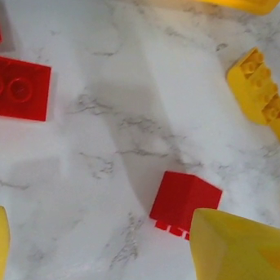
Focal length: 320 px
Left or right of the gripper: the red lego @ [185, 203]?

Right

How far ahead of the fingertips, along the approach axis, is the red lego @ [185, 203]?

95 millimeters

